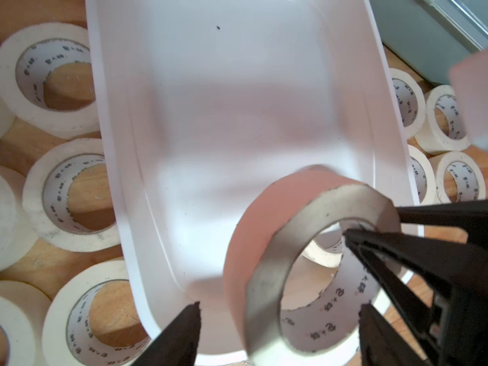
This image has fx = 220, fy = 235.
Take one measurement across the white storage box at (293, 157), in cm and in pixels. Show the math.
Physical size: about 33.3 cm
Opposite edges: (111, 189), (403, 138)
Apparent size = sqrt((403 - 111)^2 + (189 - 138)^2) = 296 px
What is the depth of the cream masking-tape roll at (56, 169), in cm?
21.6
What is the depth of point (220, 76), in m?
0.32
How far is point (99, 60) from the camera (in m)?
0.20
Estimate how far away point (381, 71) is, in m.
0.30
